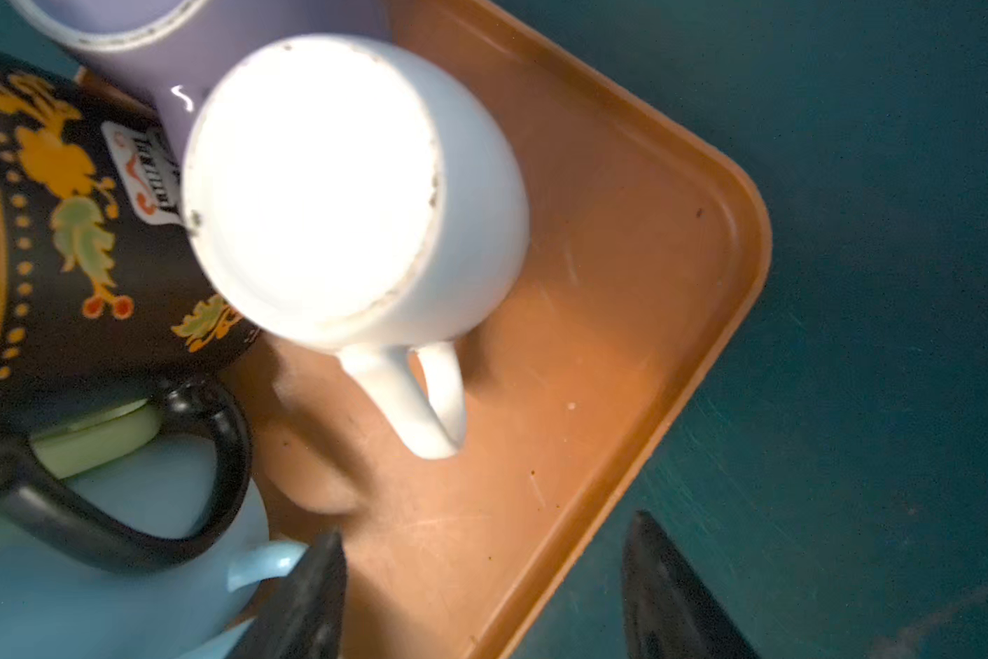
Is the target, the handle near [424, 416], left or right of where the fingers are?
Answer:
left
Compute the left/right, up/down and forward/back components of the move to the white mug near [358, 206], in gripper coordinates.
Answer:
In the gripper's frame, the offset from the fingertips to the white mug near [358, 206] is 1.9 cm to the left, 6.2 cm up and 2.0 cm forward.
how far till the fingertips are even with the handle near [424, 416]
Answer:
Roughly 3.6 cm ahead of the tips.
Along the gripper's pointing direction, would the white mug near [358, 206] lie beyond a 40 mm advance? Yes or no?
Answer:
No.
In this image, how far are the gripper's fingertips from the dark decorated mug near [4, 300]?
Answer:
Around 10.5 cm to the dark decorated mug near [4, 300].
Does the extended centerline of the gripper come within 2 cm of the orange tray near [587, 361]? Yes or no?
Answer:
No.
